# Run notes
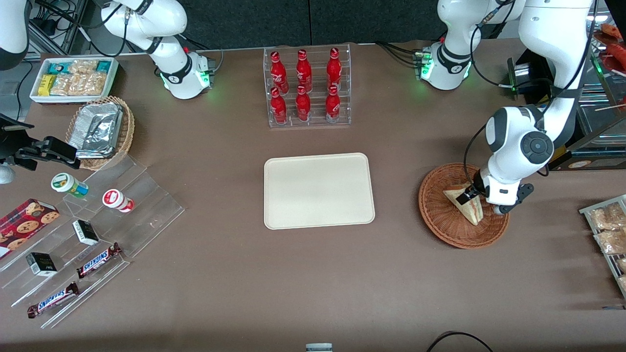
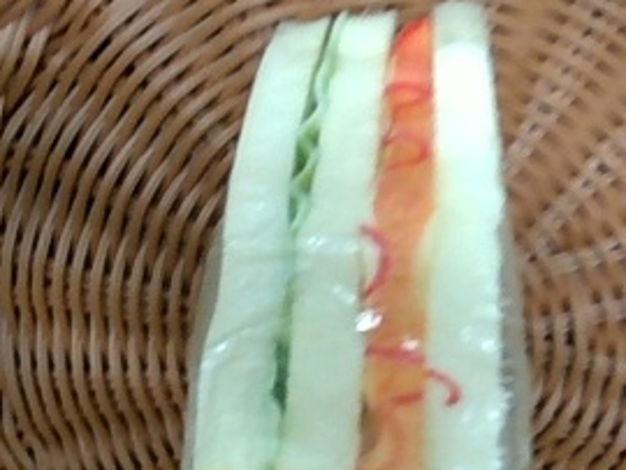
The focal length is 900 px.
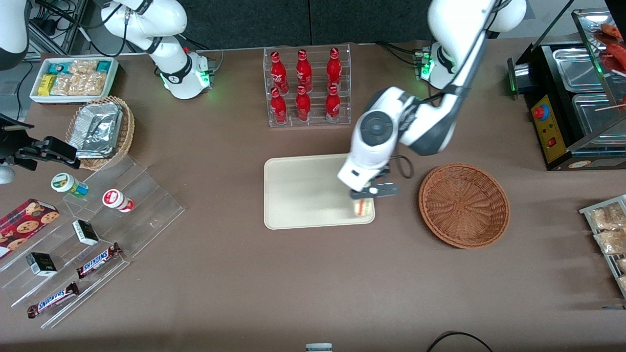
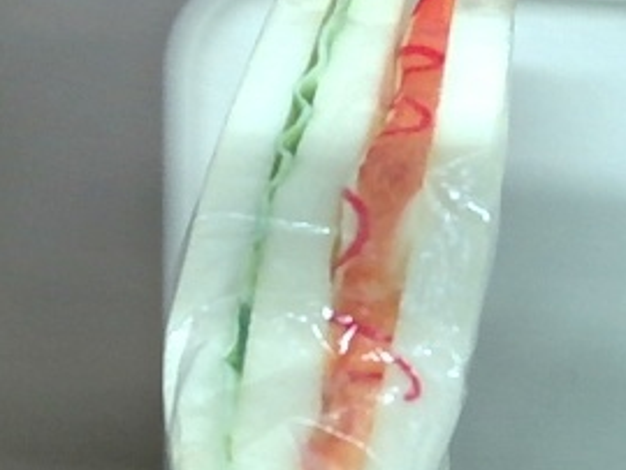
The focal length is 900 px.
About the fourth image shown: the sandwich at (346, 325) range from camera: 13.5 centimeters
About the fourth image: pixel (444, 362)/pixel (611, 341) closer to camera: pixel (444, 362)
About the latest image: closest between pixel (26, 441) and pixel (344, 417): pixel (344, 417)
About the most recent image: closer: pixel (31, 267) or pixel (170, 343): pixel (170, 343)
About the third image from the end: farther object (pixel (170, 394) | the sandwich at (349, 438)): pixel (170, 394)
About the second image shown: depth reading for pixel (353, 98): 16.7 centimeters
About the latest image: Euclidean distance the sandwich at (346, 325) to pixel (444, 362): 1.6 centimeters
